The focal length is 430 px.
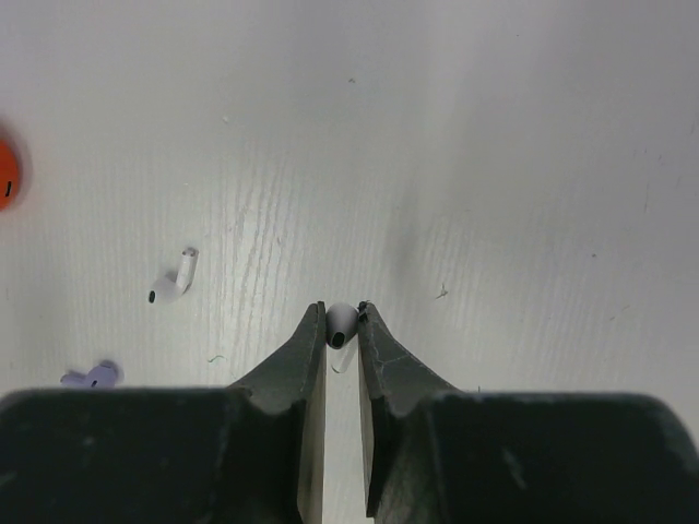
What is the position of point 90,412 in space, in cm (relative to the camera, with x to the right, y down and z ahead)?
(-2.0, 1.2, 3.3)

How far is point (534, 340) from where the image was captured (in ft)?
0.684

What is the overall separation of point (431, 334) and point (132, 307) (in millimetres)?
158

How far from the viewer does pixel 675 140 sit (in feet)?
0.596

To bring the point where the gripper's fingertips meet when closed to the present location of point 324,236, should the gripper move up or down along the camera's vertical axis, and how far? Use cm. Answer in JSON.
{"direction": "up", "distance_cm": 3.0}

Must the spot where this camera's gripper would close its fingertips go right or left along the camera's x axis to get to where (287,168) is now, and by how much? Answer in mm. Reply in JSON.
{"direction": "left", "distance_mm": 27}

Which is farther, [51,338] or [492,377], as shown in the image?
[51,338]

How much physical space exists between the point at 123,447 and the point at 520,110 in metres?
0.196

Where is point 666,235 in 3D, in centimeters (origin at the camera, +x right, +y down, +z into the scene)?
(14.4, -1.3, 19.1)

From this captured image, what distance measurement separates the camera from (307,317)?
12.8cm

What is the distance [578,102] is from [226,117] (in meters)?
0.157

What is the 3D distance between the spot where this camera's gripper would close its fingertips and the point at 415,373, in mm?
66

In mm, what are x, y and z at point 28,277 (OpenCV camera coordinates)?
(-174, 8, 229)

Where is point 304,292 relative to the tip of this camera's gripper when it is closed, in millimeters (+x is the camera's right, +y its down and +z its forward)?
(-21, -2, 65)

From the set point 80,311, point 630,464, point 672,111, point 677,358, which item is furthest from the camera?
point 80,311

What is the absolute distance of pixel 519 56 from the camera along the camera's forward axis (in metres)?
0.180

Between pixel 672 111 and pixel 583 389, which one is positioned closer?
pixel 672 111

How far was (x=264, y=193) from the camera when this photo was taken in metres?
0.205

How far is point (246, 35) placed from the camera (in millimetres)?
190

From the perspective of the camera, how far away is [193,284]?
0.723 ft

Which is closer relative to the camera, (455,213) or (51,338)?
(455,213)

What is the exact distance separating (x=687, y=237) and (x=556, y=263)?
57mm

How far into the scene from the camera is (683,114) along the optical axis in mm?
179

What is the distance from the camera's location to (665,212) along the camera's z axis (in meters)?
0.189

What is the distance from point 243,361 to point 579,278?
17.4cm

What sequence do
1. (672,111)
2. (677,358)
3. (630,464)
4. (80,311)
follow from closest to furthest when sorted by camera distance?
1. (630,464)
2. (672,111)
3. (677,358)
4. (80,311)

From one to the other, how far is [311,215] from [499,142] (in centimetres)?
9.2
